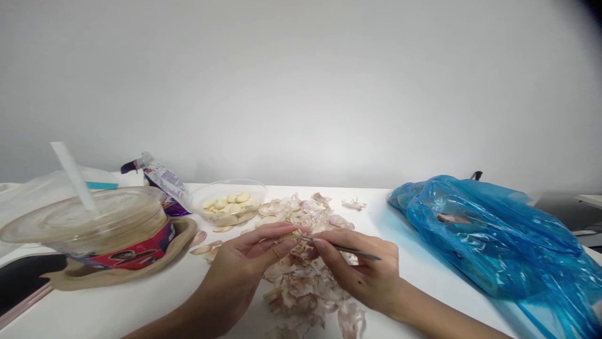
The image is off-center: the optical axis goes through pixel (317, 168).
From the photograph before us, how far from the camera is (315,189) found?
1.501ft

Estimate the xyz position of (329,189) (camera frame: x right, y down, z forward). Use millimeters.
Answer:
(39, 87, 472)

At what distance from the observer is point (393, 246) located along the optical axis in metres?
0.145

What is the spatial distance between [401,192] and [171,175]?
21.12 inches

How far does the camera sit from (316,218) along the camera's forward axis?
30.6 centimetres

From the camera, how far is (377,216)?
36.7cm

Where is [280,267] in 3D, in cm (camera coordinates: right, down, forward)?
(-5.3, 19.0, 21.6)

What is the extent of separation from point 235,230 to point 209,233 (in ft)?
0.142

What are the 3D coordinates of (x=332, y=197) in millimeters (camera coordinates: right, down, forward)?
(42, 105, 418)

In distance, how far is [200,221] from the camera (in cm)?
28.8

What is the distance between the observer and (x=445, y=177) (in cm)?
38.7

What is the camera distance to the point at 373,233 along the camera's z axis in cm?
31.0

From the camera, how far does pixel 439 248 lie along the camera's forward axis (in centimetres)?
26.0

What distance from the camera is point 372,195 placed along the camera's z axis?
458 millimetres
